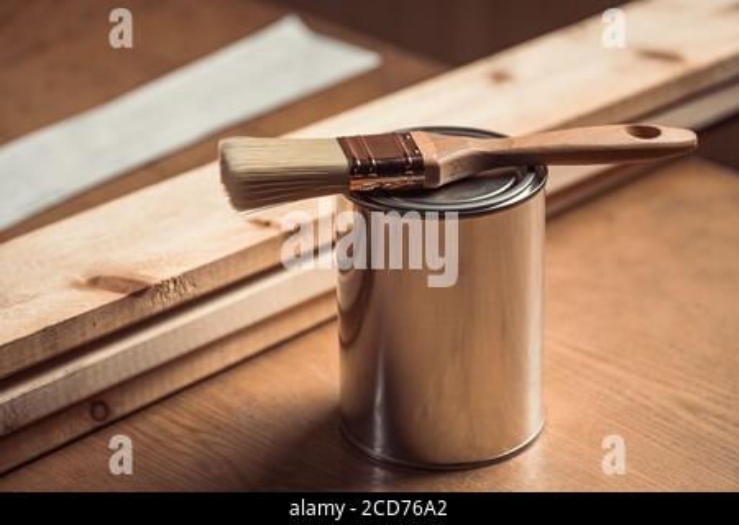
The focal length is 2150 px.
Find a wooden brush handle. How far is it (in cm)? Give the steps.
Pixel: (549, 148)
Opposite edges: (424, 158), (697, 141)
Span in pixels = √((697 - 424)² + (158 - 141)²) = 274 px
Actual span ≈ 14.4 cm
Distance from the camera = focal length × actual span / span in pixels = 2150 × 14.4 / 274 = 113.0 cm
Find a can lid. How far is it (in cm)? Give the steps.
Pixel: (463, 189)
Opposite edges: (355, 202), (546, 176)
Span in pixels = √((546 - 355)² + (202 - 176)²) = 193 px
Actual span ≈ 10.0 cm
Distance from the camera = focal length × actual span / span in pixels = 2150 × 10.0 / 193 = 111.4 cm
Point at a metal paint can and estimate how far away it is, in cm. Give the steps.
Pixel: (450, 332)
Opposite edges: (414, 463), (496, 135)
Span in pixels = √((496 - 414)² + (463 - 135)²) = 338 px
Actual span ≈ 18.0 cm
Distance from the camera = focal length × actual span / span in pixels = 2150 × 18.0 / 338 = 114.5 cm
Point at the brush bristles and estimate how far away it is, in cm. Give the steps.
Pixel: (279, 169)
Opposite edges: (220, 171), (347, 168)
Span in pixels = √((347 - 220)² + (171 - 168)²) = 127 px
Actual span ≈ 6.5 cm
Distance from the camera = focal length × actual span / span in pixels = 2150 × 6.5 / 127 = 110.0 cm
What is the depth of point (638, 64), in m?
1.479
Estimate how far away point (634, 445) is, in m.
1.200
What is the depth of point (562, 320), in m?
1.313
